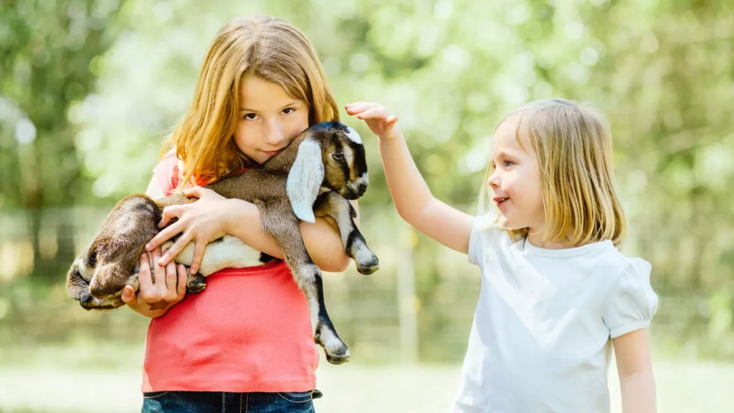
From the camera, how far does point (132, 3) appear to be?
12.3 m

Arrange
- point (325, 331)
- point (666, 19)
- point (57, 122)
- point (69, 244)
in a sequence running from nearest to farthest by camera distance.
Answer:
point (325, 331) → point (666, 19) → point (69, 244) → point (57, 122)

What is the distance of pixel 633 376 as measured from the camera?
230 cm

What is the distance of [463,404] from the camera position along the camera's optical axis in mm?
2447

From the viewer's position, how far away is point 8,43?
9.44 m

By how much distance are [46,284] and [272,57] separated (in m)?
10.8

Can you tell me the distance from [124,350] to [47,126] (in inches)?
312

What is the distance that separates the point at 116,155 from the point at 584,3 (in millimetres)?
7463

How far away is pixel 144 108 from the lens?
11.4m

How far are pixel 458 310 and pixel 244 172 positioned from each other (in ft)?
29.3

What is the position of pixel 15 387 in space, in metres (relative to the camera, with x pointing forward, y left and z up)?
(7.88, 3.86, -1.99)

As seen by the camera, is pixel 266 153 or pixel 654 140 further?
pixel 654 140

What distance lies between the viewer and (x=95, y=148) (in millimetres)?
11828

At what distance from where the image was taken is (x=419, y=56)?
1062 cm

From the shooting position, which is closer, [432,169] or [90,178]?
[432,169]

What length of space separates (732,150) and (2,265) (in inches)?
469

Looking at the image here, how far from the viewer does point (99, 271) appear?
2.60 m

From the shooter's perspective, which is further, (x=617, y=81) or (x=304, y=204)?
(x=617, y=81)

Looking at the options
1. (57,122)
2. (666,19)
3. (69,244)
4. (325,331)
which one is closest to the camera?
(325,331)

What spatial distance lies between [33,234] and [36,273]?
0.71 metres

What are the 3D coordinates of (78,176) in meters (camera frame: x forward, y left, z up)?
(17.73, 7.13, 0.75)

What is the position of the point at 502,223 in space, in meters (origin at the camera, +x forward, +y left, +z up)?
(2.58, -0.49, -0.06)

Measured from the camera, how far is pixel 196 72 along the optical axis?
1116 cm
